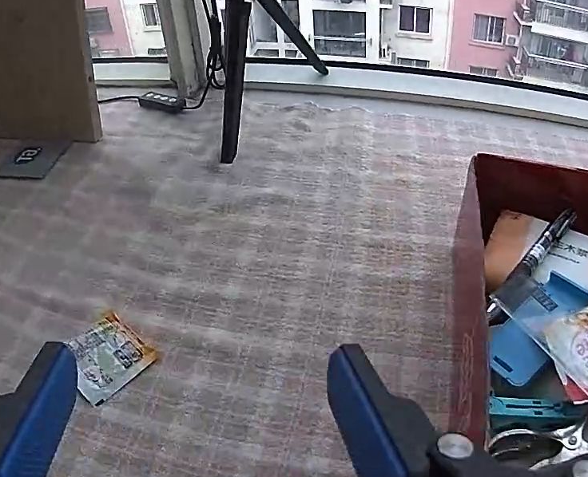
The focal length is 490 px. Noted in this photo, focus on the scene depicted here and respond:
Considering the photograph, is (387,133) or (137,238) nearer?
(137,238)

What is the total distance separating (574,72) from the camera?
52.8 centimetres

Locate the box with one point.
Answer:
(466, 297)

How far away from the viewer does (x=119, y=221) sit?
423mm

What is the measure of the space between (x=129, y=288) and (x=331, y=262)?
0.160 meters

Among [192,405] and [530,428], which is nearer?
[530,428]

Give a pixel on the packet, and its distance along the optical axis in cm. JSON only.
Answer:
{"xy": [113, 356], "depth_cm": 31.6}

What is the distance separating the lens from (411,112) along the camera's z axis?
0.544m

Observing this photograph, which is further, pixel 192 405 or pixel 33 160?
pixel 33 160

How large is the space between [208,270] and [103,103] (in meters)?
0.345

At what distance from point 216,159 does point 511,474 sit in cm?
44.4

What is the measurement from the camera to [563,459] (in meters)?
0.186

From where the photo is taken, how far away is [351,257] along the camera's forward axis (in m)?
0.388

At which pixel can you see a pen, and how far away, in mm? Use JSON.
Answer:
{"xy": [544, 241], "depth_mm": 292}

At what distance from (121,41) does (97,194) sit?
28.1 centimetres

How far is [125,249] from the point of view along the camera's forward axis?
397 mm

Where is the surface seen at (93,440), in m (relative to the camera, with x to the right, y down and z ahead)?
(-0.121, 0.130, 0.274)

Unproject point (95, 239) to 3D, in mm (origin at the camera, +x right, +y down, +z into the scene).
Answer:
(-173, 2, 406)

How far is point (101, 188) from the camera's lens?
0.459 m

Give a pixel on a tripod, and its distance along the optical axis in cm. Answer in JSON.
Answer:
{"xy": [239, 49], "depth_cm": 44.1}

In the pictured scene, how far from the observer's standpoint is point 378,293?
36.2cm
